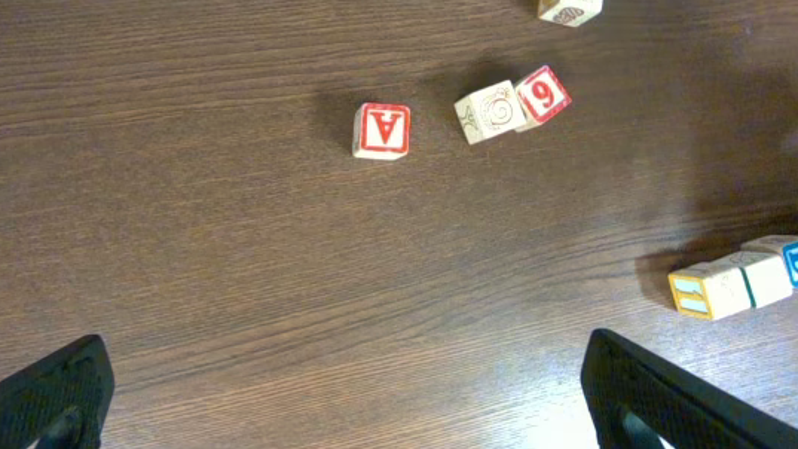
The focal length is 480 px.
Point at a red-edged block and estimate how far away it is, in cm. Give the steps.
Position in the image: (384, 119)
Edge pixels: (354, 129), (408, 133)
Span in the image = √((408 − 354)² + (133 − 129)²) = 54 px
Actual span ≈ 3.4 cm
Depth = focal length × actual span / span in the image = 480 × 3.4 / 54 = 30.2 cm
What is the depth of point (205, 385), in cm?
29.9
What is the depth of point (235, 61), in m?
0.314
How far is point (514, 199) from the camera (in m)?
0.337
